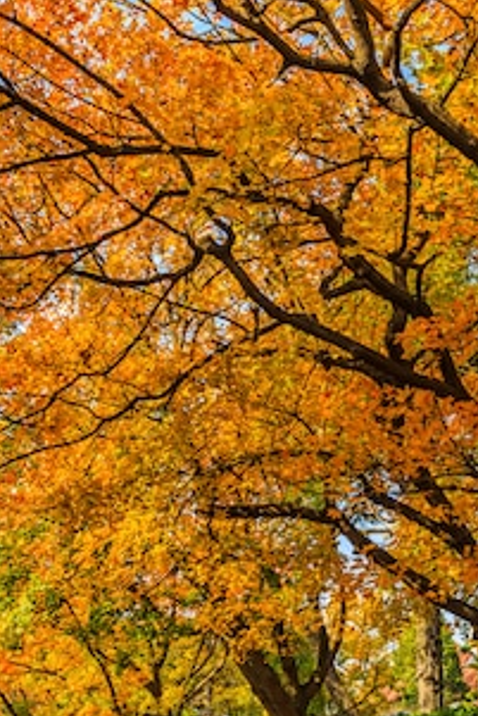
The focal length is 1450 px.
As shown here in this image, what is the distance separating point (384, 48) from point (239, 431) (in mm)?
4771

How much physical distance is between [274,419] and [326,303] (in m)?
1.24

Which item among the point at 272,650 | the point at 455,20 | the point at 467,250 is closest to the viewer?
the point at 455,20

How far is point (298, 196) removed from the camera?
10352 mm

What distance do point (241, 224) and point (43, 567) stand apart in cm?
1009

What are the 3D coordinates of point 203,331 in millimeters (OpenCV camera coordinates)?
(-374, -279, 15317)

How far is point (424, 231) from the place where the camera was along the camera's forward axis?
10819 millimetres

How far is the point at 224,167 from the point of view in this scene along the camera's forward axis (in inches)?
370

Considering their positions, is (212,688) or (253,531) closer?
(253,531)

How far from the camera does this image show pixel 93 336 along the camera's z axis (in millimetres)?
14320

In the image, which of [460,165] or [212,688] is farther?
[212,688]

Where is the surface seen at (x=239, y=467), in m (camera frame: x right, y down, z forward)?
(0.00, 0.99, 13.35)

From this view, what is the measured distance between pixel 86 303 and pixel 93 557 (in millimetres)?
4253

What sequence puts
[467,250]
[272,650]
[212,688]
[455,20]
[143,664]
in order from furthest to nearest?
[212,688], [143,664], [272,650], [467,250], [455,20]

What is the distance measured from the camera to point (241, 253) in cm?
1306

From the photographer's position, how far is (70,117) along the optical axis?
11.0m

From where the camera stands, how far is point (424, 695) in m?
26.7

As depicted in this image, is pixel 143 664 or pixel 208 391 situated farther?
pixel 143 664

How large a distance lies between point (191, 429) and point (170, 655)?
1298 cm

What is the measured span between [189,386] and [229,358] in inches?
30.9

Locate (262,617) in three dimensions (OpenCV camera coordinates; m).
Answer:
(0.27, 2.89, 16.56)

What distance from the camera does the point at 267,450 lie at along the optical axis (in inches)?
514

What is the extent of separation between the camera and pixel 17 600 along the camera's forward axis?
21041 millimetres
